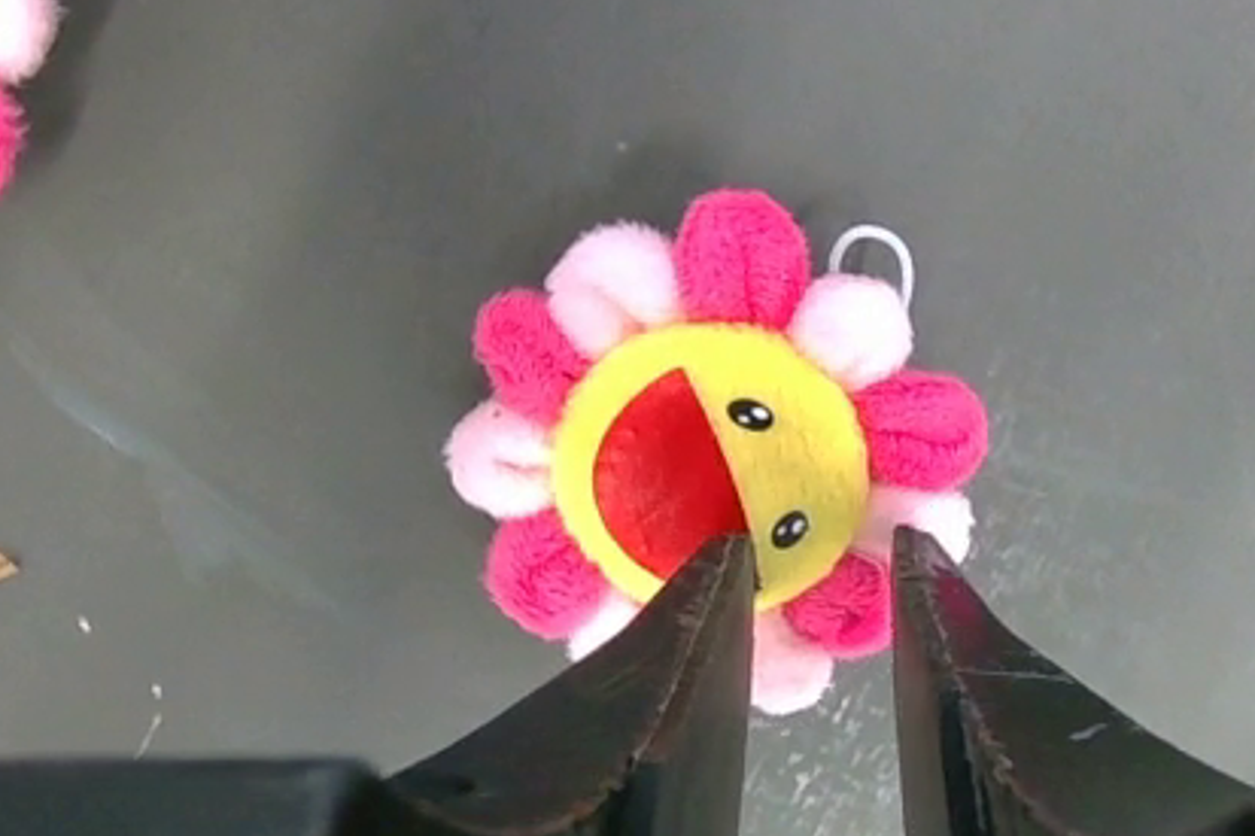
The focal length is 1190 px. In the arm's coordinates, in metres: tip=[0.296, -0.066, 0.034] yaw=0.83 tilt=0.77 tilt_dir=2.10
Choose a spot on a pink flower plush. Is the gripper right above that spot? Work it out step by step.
Pink flower plush: at (727, 445)
Going straight down, the gripper lands at: (816, 562)
Error right in the image ≈ -0.011 m
Error up in the image ≈ 0.015 m
Image right, in the arm's axes = (cos(yaw), sin(yaw)) = (cos(0.83), sin(0.83)) = (0.675, 0.738)
Image up, in the arm's axes = (-sin(yaw), cos(yaw)) = (-0.738, 0.675)
Move = error right × image right + error up × image up = -0.011 × (0.675, 0.738) + 0.015 × (-0.738, 0.675) = (-0.018, 0.002) m
New position = tip + move = (0.296, -0.066) + (-0.018, 0.002) = (0.278, -0.064) m
Distance to move = √((-0.018)² + 0.002²) = 0.018 m
Lined up (within 0.02 m)? 0.018 < 0.02, so yes
